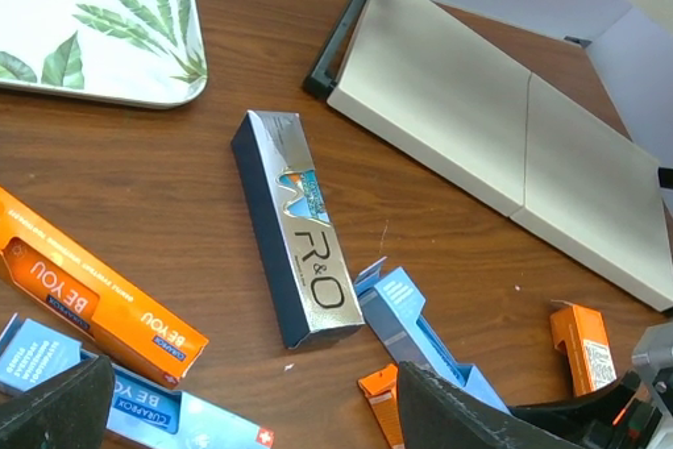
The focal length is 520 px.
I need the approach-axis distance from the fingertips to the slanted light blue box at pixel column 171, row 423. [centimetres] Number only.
5.7
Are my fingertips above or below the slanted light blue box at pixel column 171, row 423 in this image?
above
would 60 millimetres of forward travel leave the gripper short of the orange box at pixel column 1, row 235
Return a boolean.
true
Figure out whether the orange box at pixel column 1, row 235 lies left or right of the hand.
left
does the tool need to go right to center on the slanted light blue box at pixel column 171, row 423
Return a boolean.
false
